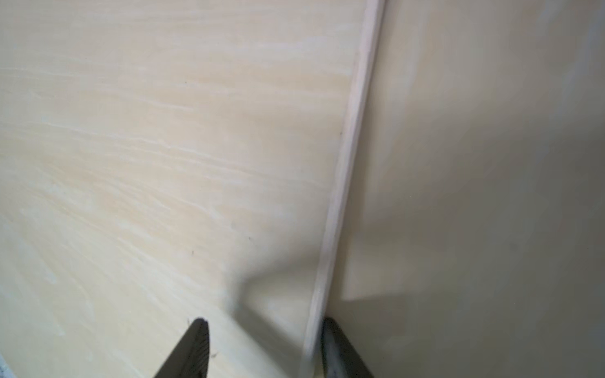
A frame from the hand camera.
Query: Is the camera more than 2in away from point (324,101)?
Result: yes
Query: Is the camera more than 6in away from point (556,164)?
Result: no
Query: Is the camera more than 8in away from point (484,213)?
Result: no
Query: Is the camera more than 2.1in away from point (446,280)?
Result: yes
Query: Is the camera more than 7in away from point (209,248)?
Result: no
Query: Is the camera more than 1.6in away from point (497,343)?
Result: yes
